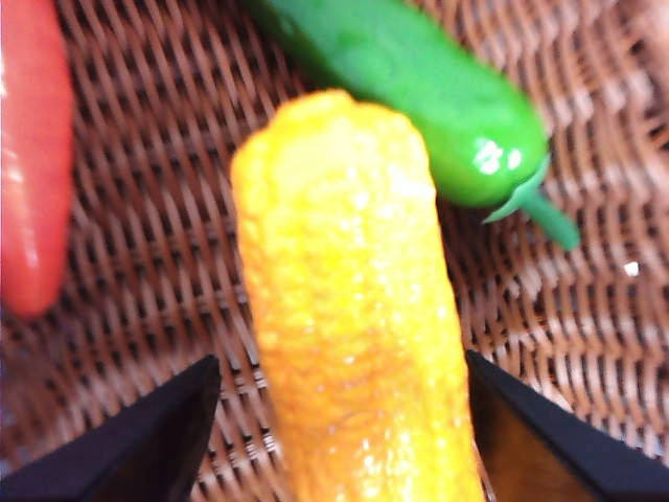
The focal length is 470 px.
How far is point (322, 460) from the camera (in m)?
0.097
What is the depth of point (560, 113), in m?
0.121
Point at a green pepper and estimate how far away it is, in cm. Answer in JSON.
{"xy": [379, 49], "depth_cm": 11.5}
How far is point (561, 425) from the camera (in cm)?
8.4
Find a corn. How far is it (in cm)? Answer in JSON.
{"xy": [353, 311], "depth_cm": 9.3}
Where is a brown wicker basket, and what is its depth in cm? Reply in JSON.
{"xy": [178, 77], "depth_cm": 13.8}
